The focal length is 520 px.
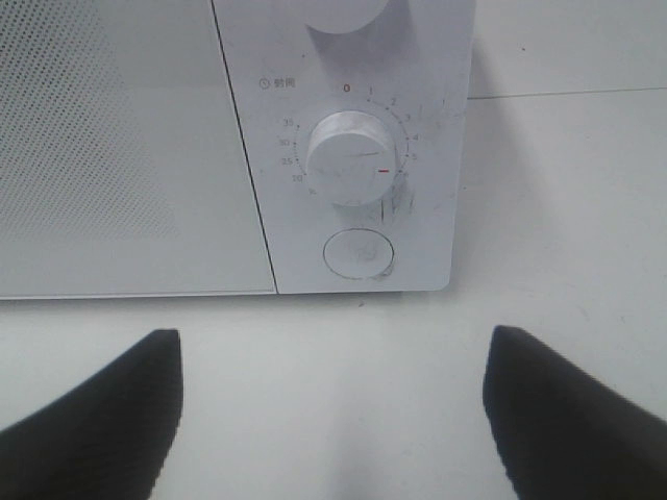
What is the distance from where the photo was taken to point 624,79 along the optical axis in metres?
0.483

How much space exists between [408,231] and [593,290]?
4.82 inches

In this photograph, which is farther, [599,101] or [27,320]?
[599,101]

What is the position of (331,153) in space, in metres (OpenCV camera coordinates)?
(0.000, -0.030, 0.204)

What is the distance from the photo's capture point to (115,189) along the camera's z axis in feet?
0.803

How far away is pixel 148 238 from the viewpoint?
26.4 cm

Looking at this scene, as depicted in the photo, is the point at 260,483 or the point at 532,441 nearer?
the point at 532,441

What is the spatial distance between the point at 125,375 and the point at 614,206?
343 mm

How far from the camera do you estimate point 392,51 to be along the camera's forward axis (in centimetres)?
19.3

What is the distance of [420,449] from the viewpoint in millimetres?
230

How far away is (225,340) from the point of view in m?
0.284

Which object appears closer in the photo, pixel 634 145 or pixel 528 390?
pixel 528 390

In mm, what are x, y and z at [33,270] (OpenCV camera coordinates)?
(-161, 22, 282)

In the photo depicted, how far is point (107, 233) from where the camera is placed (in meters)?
0.263

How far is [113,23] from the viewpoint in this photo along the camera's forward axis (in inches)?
7.65

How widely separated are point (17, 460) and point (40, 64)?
0.184 m

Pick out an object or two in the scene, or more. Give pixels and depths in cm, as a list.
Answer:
- round door button (360,253): 26.0 cm
- timer knob (349,156): 20.5 cm
